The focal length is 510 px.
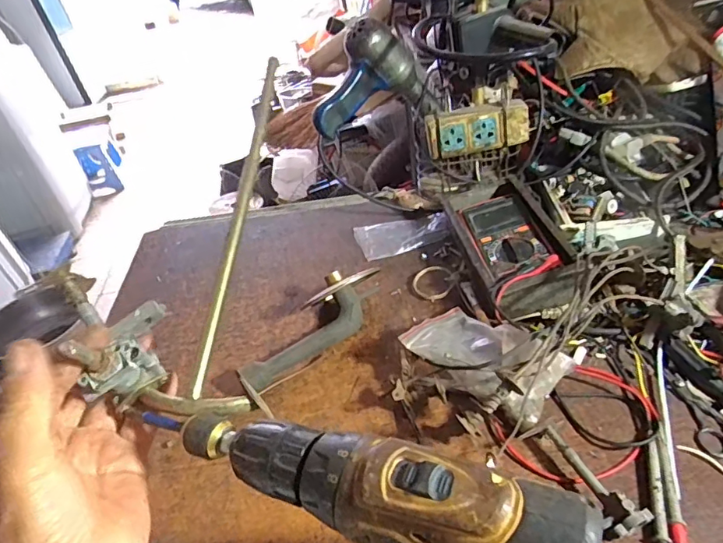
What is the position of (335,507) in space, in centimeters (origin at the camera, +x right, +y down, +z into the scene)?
(-1.1, 10.9, 23.5)

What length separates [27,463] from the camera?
0.24 m

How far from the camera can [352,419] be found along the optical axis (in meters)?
0.48

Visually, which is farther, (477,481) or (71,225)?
(71,225)

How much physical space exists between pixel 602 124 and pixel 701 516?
19.17 inches

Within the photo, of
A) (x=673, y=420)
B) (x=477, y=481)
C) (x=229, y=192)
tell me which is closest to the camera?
(x=477, y=481)

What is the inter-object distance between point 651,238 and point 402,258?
0.31 meters

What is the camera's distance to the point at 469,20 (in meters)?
0.62

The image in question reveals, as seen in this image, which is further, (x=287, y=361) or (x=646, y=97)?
(x=646, y=97)

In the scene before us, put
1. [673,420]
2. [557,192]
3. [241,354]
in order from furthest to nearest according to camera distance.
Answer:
1. [557,192]
2. [241,354]
3. [673,420]

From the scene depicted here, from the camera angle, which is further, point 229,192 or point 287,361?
point 229,192

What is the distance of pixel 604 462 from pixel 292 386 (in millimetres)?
297

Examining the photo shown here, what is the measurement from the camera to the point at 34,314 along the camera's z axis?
173.1 cm

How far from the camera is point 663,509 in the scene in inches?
14.67

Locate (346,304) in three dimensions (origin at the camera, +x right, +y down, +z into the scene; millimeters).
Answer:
(-15, 37, 561)

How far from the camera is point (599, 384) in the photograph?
0.48m

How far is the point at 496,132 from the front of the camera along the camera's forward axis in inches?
26.57

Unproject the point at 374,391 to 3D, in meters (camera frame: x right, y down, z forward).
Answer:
(0.014, 0.119, 0.504)

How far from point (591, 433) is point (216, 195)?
225.7 centimetres

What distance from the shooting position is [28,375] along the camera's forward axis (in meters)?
0.26

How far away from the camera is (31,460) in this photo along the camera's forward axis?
24.6cm

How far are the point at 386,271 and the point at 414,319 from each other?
9.3cm

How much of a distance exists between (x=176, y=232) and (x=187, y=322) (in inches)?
8.21
